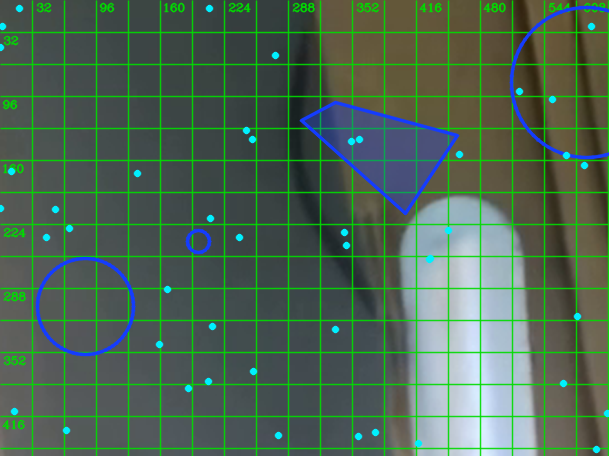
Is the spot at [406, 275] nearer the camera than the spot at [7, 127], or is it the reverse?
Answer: The spot at [406, 275].
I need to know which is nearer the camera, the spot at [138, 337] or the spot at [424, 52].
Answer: The spot at [424, 52].
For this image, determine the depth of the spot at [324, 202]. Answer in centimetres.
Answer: 18.1 cm.
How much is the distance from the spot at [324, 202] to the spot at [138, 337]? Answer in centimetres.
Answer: 3.7 cm.
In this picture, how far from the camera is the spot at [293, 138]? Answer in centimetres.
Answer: 18.3 cm.
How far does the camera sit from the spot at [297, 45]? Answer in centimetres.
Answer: 18.0 cm.
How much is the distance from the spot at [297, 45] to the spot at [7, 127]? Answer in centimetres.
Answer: 4.9 cm.
